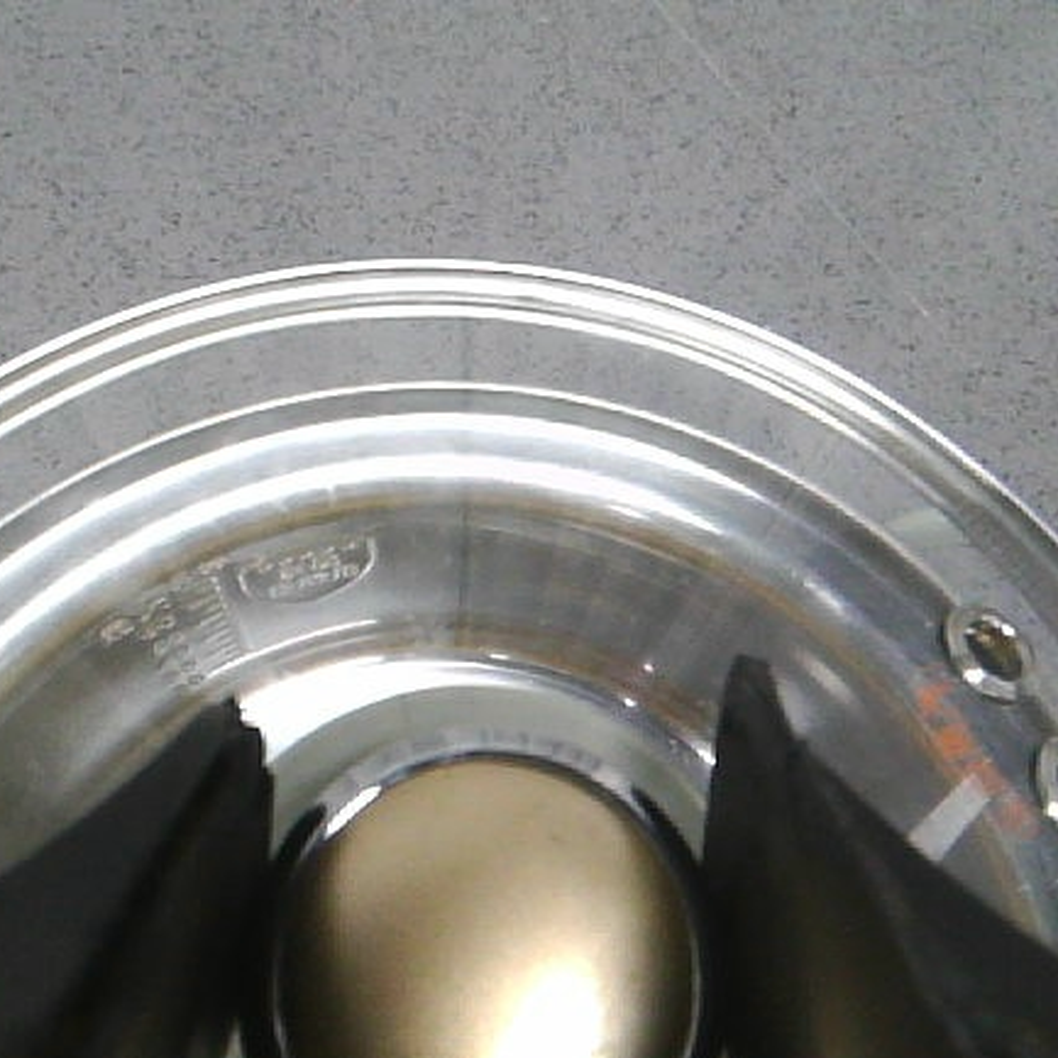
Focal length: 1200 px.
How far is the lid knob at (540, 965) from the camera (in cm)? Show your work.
Real size ≈ 3.7 cm
Opposite edges: (274, 965), (702, 965)
Size in pixels = 702 - 274 = 428 px
Distance from the camera = focal length × real size / size in pixels = 1200 × 3.7 / 428 = 10.4 cm
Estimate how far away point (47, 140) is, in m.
0.43
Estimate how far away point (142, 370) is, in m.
0.18
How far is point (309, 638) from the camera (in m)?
0.18
